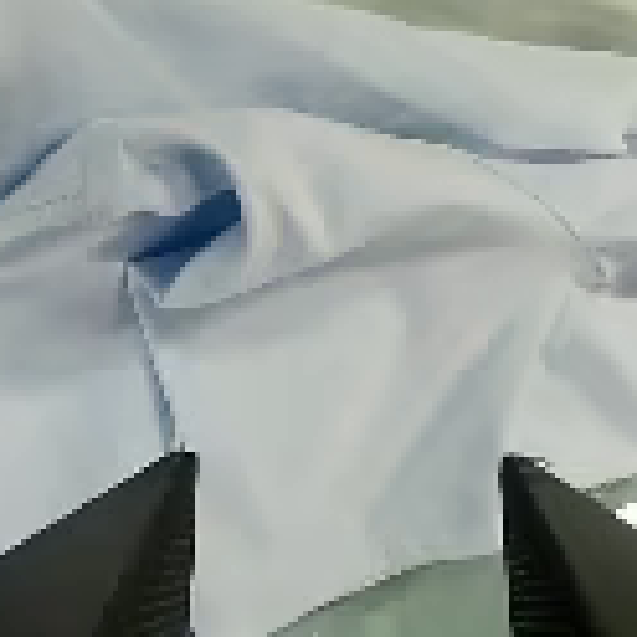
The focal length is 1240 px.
### Is the spot at pixel x=64, y=115 nearer to the camera than the spot at pixel x=249, y=439, or the other way round?
The spot at pixel x=64, y=115.

### How far does the camera sit from the spot at pixel x=613, y=470?
0.477m.

### Work out whether the spot at pixel x=69, y=172 or the spot at pixel x=244, y=43 is the more distant one.
The spot at pixel x=244, y=43.

### How far is the spot at pixel x=64, y=115 located from the spot at pixel x=69, y=172?
0.013m.

### How far would I have to move to get from the spot at pixel x=244, y=43 to the spot at pixel x=249, y=439 in a straight line?
0.103m.

### Checking: how far is the spot at pixel x=613, y=470 from the spot at pixel x=202, y=290?
0.248m.

### Less than 0.15m between the lens and the spot at pixel x=202, y=290?
No.

